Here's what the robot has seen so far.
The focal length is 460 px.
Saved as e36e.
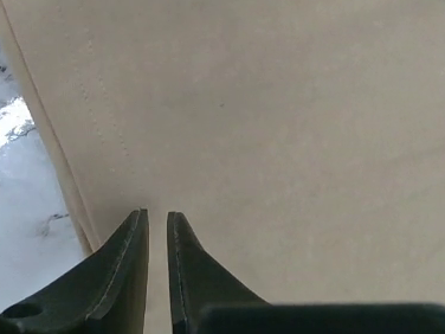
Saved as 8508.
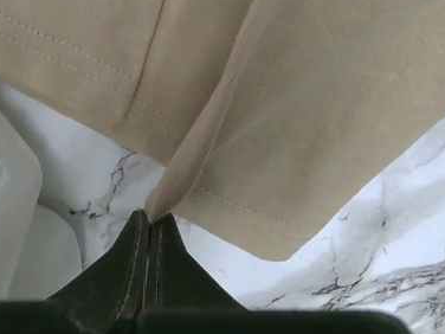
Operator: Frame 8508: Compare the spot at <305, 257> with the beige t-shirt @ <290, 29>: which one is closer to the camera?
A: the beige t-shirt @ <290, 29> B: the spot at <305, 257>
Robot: A
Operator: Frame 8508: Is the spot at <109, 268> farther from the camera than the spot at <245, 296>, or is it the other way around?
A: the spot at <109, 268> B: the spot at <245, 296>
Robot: B
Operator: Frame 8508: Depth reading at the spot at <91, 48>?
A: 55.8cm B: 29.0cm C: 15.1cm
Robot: C
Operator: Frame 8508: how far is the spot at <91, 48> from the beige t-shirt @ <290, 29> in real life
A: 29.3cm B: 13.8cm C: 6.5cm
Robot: C
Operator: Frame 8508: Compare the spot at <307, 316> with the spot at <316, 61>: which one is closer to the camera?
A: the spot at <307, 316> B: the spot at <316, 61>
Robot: A
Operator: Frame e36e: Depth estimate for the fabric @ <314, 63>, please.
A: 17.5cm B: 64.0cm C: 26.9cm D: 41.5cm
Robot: A
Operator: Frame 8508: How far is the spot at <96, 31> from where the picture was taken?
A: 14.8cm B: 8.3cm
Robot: A
